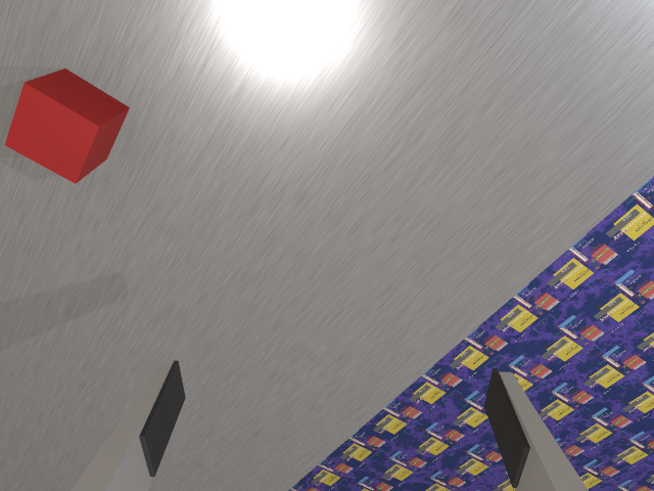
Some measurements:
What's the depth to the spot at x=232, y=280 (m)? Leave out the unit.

0.264

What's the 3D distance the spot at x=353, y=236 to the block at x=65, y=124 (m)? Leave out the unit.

0.142

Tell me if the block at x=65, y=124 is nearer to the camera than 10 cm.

No.

